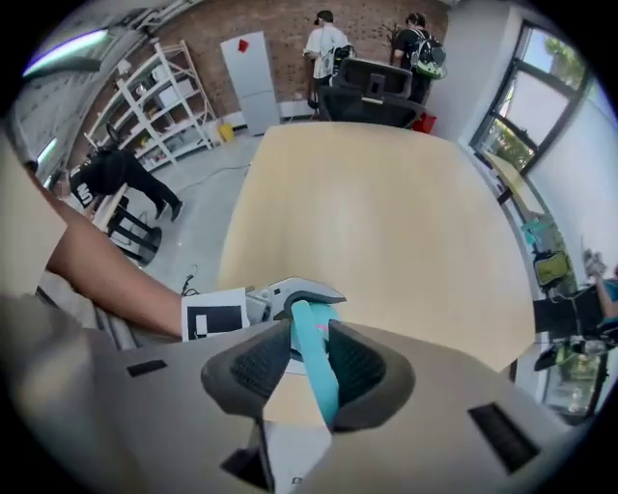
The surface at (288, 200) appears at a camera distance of 0.402 meters.
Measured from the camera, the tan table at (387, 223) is 0.349 meters away.
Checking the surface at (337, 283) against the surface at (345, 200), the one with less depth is the surface at (337, 283).
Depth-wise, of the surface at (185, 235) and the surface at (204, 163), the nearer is the surface at (185, 235).
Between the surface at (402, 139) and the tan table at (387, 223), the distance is 0.493 meters.
